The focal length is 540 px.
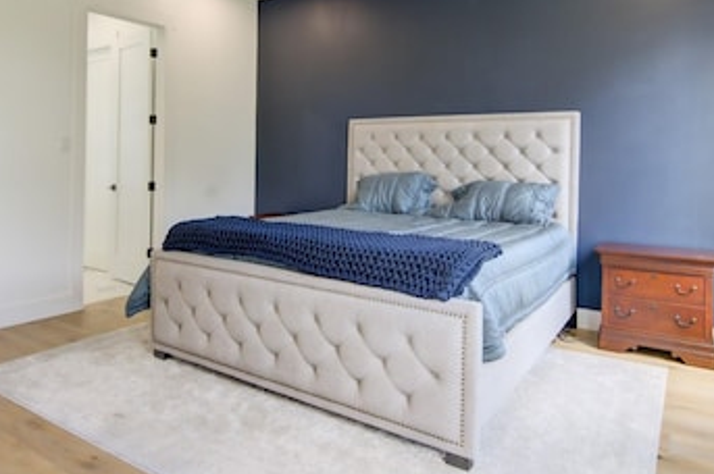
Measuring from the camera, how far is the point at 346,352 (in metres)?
2.50

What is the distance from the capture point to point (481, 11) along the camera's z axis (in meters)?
4.22

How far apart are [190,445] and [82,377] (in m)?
1.02

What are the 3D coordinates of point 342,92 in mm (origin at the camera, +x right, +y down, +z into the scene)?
(-145, -1428, 5107)

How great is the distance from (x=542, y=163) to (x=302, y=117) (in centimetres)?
247

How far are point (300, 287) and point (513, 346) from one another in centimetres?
104

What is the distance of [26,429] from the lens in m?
2.49

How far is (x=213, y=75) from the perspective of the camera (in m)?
5.19

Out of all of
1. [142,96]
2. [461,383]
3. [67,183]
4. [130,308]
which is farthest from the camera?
[142,96]

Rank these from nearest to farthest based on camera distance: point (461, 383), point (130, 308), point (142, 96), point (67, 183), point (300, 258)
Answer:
point (461, 383) < point (300, 258) < point (130, 308) < point (67, 183) < point (142, 96)

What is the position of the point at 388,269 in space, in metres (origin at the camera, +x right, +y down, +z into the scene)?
(0.13, 0.12, 2.38)

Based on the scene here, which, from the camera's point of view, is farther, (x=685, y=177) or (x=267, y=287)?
(x=685, y=177)

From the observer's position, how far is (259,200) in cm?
584

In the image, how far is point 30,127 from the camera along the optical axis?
12.5 feet

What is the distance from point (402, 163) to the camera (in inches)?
185

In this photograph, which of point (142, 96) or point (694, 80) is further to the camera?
point (142, 96)

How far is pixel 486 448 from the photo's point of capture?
7.98ft

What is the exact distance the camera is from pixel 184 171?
5.02 m

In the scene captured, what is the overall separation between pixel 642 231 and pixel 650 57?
1.20 metres

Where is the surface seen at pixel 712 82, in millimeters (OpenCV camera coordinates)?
(2292, -1016, 3416)

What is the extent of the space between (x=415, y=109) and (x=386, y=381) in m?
2.88

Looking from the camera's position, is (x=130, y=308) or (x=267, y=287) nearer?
(x=267, y=287)

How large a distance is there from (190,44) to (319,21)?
1.28 metres
